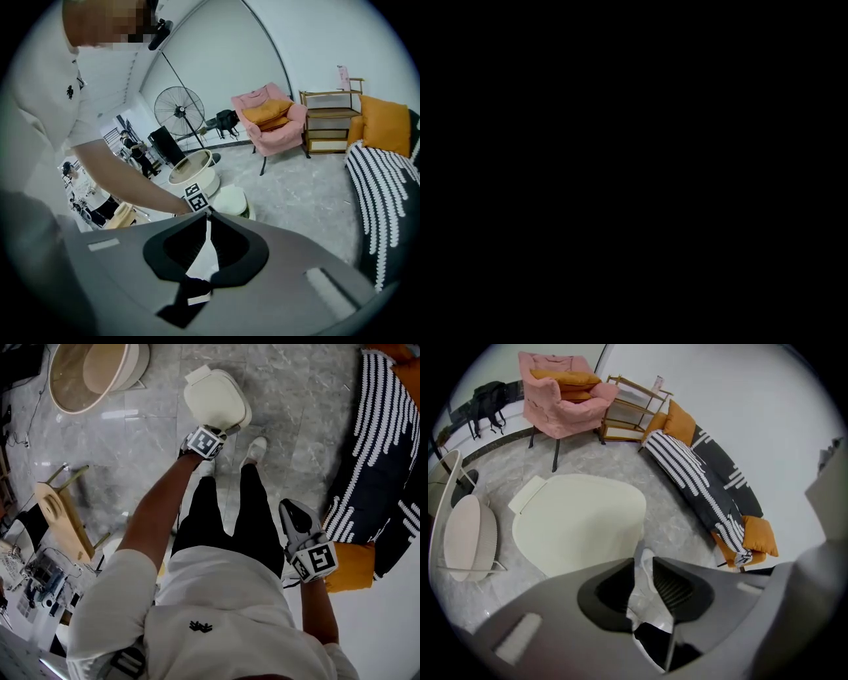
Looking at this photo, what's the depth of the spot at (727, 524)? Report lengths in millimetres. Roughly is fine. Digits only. 653
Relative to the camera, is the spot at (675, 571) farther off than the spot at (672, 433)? no
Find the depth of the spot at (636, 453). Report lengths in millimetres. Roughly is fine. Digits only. 1110
